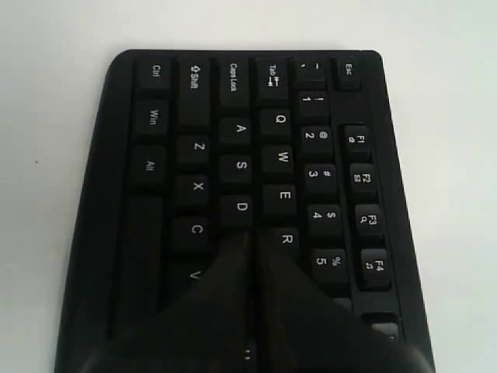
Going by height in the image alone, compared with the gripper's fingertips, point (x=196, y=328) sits lower.
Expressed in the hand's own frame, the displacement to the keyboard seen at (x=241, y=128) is 0.1 inches left, 1.2 inches up and 2.7 inches forward.
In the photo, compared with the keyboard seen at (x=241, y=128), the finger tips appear lower.
